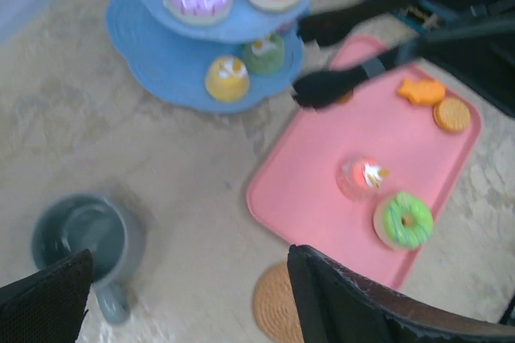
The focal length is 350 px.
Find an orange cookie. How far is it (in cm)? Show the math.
Pixel: (451, 110)
Edges: (439, 102), (465, 128)
Span in the image = sqrt((465 - 439)^2 + (128 - 102)^2) = 37 px
True span: about 4.9 cm
Depth = focal length * true span / span in the image = 350 * 4.9 / 37 = 46.4 cm
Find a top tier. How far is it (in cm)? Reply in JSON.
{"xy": [250, 23], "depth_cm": 34.5}
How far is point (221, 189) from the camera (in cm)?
42.3
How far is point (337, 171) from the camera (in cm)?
44.0
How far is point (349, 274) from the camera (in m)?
0.109
